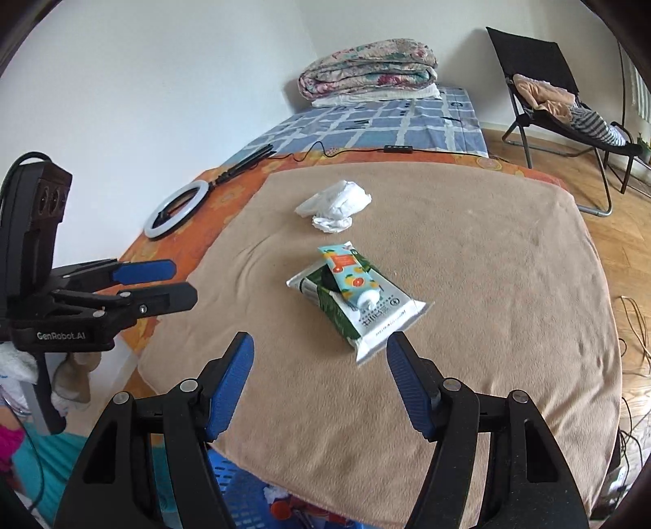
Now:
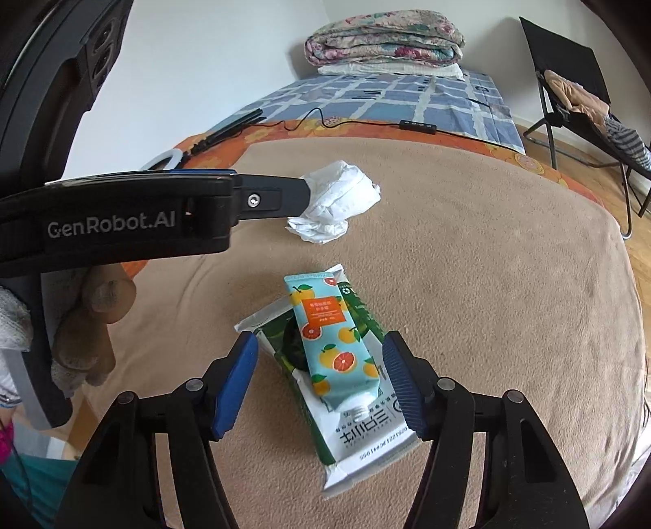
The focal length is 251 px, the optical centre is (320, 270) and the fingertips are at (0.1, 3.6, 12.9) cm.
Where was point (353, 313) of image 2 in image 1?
[360, 261]
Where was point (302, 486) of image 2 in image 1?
[340, 377]
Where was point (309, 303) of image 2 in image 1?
[334, 257]
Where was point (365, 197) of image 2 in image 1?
[362, 200]
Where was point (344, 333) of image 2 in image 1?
[357, 269]
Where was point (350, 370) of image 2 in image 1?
[363, 285]
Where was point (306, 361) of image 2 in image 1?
[337, 284]
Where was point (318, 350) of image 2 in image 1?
[343, 277]
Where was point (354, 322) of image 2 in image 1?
[362, 265]
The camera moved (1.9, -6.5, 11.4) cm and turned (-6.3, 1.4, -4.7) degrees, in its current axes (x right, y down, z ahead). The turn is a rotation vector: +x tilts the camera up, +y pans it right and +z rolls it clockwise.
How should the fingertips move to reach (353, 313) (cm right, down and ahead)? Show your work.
In image 1: (360, 261)
Lens distortion: small
Without the rotation = (360, 261) rotated by (6.3, -1.4, 4.7) degrees = (356, 236)
Shift in y = 236 - 313 = -77 px
Pixels from centre = 236 - 270 = -34 px
Depth = (focal length × move down - pixels from centre × move ahead) / shift = (251 × (-6.5) - (-34) × 11.4) / (-77) = (-1631.5 - (-387.6)) / (-77) = -1243.9 / (-77) = 16.2 cm
Right of the camera = (x - centre x) × depth / focal length = (353 - 320) × 16.2 / 251 = 2.1 cm
Down from the camera = (y - centre y) × depth / focal length = (313 - 270) × 16.2 / 251 = 2.8 cm
Offset = (right, down, depth) - fingertips = (2.1, 2.8, 16.2) - (0.1, 3.6, 12.9) = (2.0, -0.8, 3.3) cm
Would closing now pinch that exact spot? no
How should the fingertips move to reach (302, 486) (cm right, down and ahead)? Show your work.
In image 1: (340, 377)
Lens distortion: too large to triangulate
Depth ≈ 12.2 cm
Right of the camera ≈ -1.2 cm
Down from the camera ≈ 14.5 cm
Offset = (right, down, depth) - fingertips = (-1.2, 14.5, 12.2) - (0.1, 3.6, 12.9) = (-1.3, 10.9, -0.7) cm
Would closing now pinch that exact spot? no
